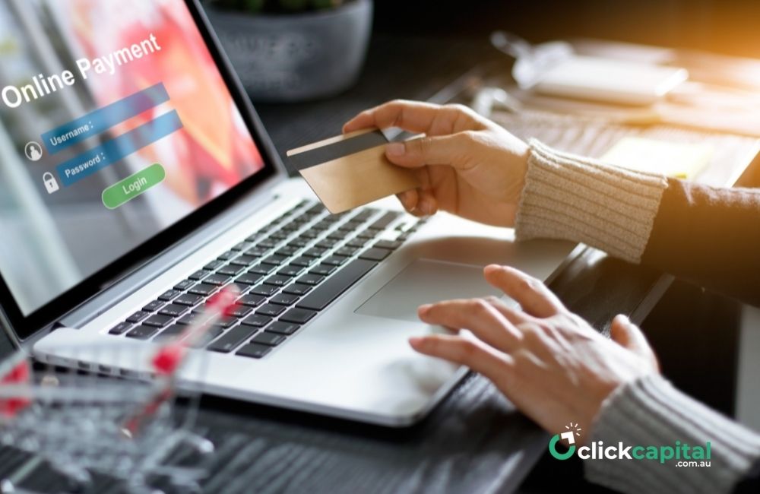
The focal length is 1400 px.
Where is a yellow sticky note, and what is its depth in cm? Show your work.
Position in the image: (660, 156)
Opposite edges: (606, 153), (709, 160)
Size in pixels = √((709 - 606)² + (160 - 153)²) = 103 px
Actual size ≈ 8.0 cm
Distance from the camera = focal length · actual size / size in pixels = 1400 · 8.0 / 103 = 108.7 cm
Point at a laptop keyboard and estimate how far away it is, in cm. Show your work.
Position in the image: (273, 278)
Opposite edges: (109, 333), (421, 221)
Size in pixels = √((421 - 109)² + (333 - 221)²) = 331 px
Actual size ≈ 21.7 cm
Distance from the camera = focal length · actual size / size in pixels = 1400 · 21.7 / 331 = 91.8 cm
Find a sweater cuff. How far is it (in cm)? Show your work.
Position in the image: (588, 203)
Opposite edges: (523, 189), (653, 218)
Size in pixels = √((653 - 523)² + (218 - 189)²) = 133 px
Actual size ≈ 9.2 cm
Distance from the camera = focal length · actual size / size in pixels = 1400 · 9.2 / 133 = 96.8 cm
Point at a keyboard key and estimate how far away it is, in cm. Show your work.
Position in the image: (336, 285)
Opposite edges: (283, 316), (387, 251)
Size in pixels = √((387 - 283)² + (316 - 251)²) = 123 px
Actual size ≈ 8.0 cm
Distance from the camera = focal length · actual size / size in pixels = 1400 · 8.0 / 123 = 91.1 cm
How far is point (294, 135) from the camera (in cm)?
119.2
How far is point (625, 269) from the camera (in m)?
0.957
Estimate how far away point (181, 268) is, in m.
0.938
